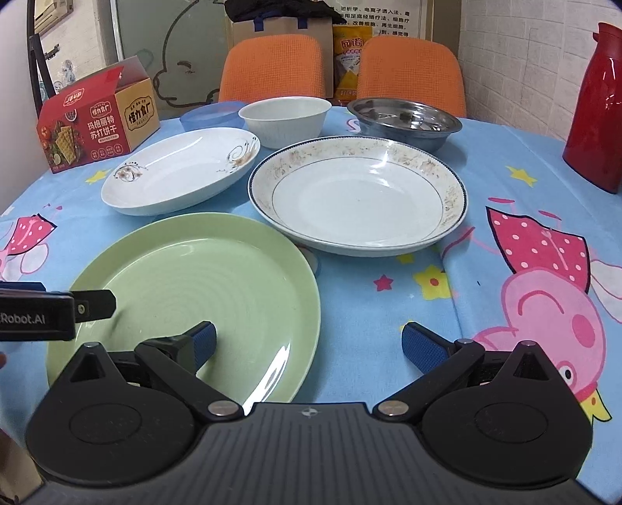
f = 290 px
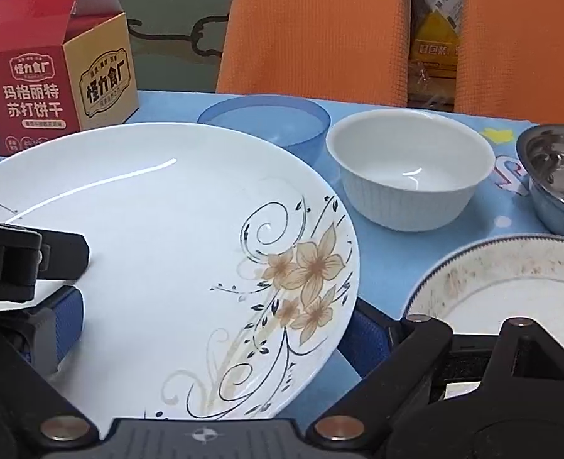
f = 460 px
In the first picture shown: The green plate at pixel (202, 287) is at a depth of 182 mm.
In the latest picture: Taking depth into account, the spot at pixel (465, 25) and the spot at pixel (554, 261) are 693 mm apart.
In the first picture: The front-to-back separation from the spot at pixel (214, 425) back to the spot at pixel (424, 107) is 291 mm.
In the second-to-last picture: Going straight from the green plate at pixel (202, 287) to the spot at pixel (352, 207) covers 137 mm.
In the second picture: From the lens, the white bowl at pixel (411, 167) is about 349 mm away.
